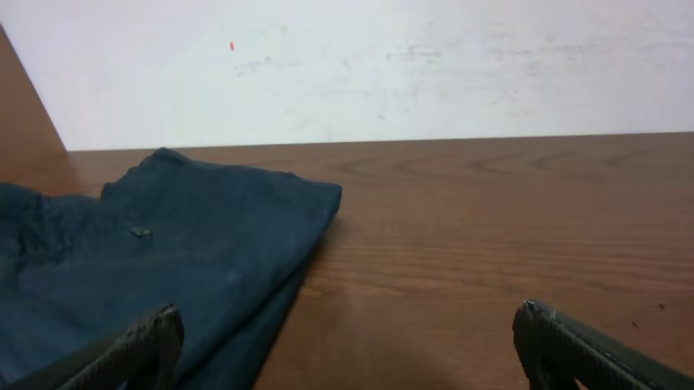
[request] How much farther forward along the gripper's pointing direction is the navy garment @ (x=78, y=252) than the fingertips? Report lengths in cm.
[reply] 21.2 centimeters
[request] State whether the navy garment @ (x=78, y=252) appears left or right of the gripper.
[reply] left
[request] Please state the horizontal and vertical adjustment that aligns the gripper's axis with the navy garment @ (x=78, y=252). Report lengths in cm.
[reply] left: 26.6 centimeters, down: 13.0 centimeters
